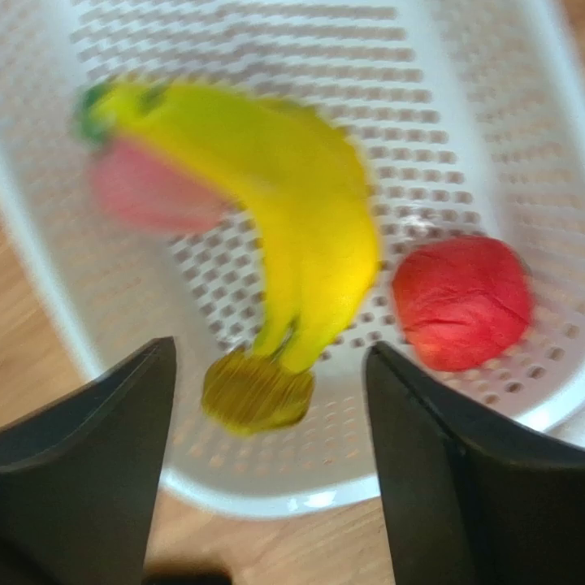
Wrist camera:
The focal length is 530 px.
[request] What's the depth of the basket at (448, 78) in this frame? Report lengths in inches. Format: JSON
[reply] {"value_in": 10.8}
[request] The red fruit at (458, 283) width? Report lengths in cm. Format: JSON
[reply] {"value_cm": 5.9}
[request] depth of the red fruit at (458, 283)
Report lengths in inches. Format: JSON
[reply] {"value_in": 9.3}
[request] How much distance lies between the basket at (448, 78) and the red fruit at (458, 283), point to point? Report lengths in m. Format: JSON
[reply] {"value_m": 0.115}
